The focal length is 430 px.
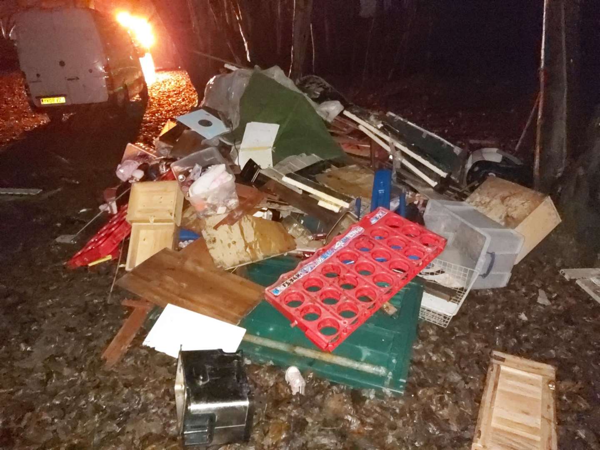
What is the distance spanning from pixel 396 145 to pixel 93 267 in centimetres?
251

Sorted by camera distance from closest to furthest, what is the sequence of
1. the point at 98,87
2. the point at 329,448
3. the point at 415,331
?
the point at 329,448, the point at 415,331, the point at 98,87

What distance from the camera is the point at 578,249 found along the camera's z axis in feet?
9.91

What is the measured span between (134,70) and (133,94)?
0.29 m

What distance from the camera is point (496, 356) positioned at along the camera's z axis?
2.29 m

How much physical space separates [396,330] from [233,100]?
2654mm

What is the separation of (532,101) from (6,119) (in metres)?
7.06

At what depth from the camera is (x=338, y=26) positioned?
556 centimetres

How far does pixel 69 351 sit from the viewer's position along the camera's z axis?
7.93 ft

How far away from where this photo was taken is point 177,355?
2.32 metres

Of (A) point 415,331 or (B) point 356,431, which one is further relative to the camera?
(A) point 415,331

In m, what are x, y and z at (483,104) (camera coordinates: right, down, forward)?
(2.55, -1.67, 6.02)

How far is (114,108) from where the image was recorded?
5.08 metres

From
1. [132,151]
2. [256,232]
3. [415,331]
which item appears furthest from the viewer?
[132,151]

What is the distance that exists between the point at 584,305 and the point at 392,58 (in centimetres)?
449

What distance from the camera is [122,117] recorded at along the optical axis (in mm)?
5410

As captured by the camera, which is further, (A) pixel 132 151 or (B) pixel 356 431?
(A) pixel 132 151

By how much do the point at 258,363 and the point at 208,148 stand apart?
1875mm

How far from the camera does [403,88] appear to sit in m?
6.44

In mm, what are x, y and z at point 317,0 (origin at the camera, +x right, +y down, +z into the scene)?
(208, -2705, 5211)

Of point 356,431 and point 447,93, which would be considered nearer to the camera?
point 356,431

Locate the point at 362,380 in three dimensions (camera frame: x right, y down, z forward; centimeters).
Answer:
(31, 77, 215)

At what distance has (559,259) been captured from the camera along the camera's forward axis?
303 centimetres
